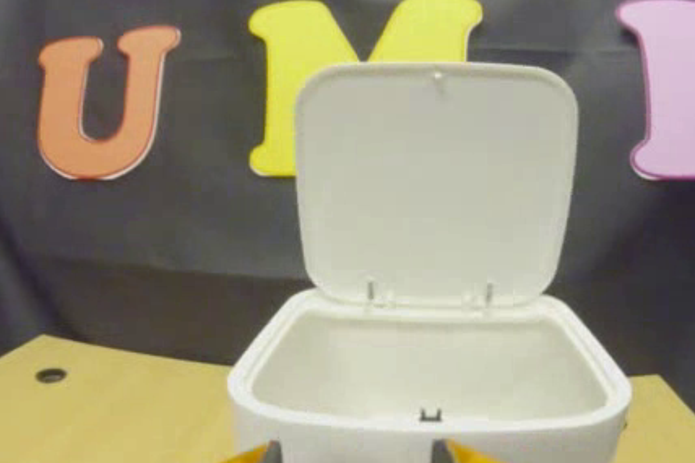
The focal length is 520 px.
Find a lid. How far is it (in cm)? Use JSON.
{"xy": [432, 142], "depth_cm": 36.1}
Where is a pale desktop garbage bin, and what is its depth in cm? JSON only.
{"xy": [426, 348], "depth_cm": 39.5}
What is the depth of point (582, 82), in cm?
67.1
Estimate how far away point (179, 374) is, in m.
0.77
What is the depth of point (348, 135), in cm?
36.4
